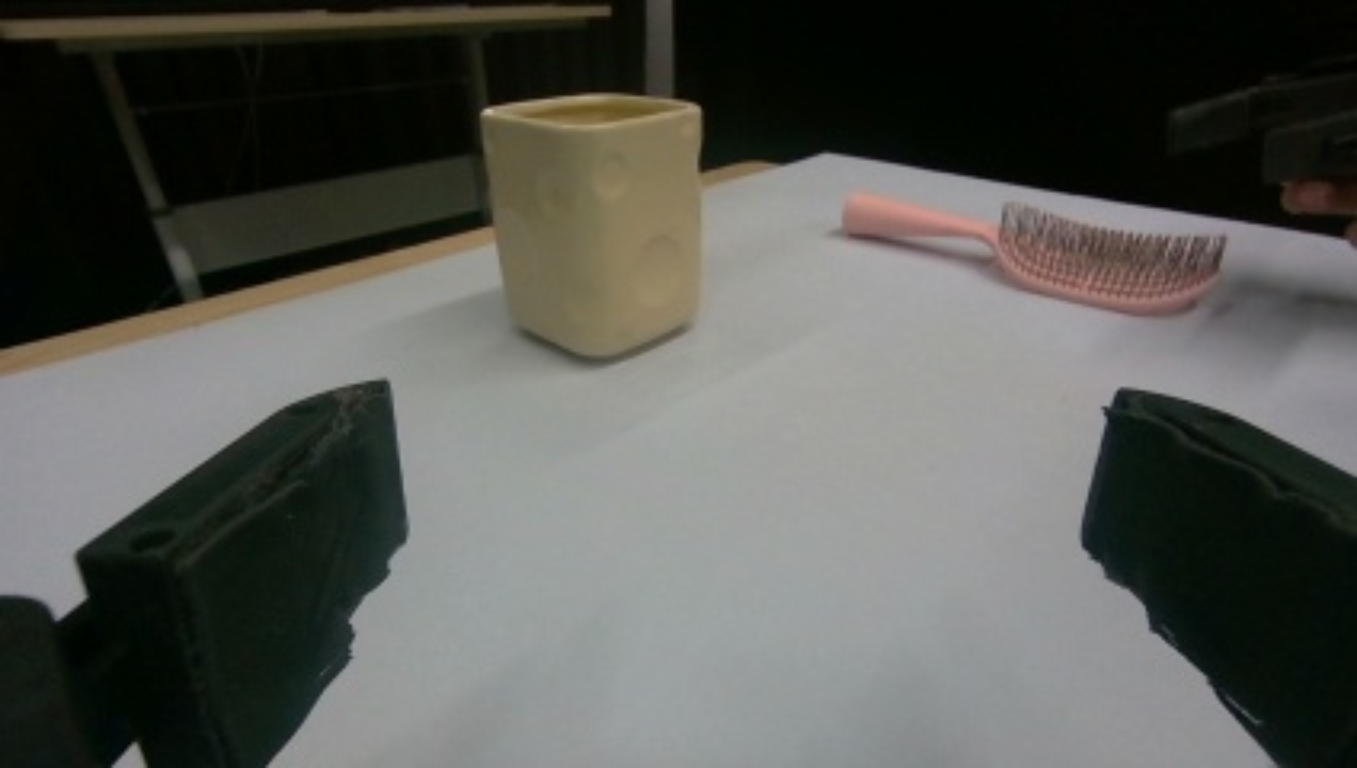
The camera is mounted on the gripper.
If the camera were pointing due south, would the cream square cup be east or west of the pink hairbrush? east
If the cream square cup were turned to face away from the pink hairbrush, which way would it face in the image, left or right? left
